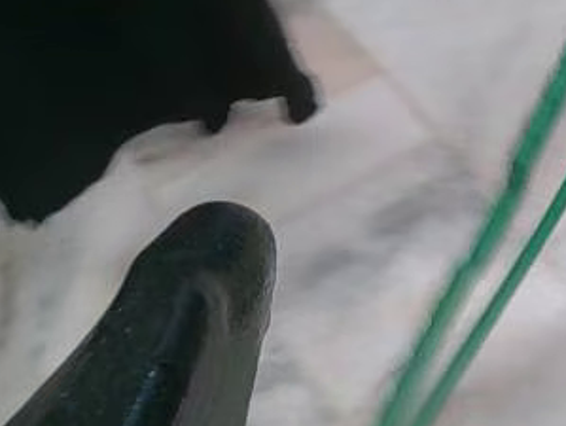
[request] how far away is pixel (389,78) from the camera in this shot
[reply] 900 millimeters
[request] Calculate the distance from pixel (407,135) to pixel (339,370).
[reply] 279 millimeters
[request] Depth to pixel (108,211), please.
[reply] 945 millimeters
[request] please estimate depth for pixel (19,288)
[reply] 946 millimeters
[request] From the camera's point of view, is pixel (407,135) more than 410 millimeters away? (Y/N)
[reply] Y
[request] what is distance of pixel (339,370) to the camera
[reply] 802 millimeters
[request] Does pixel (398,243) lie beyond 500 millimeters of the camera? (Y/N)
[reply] Y
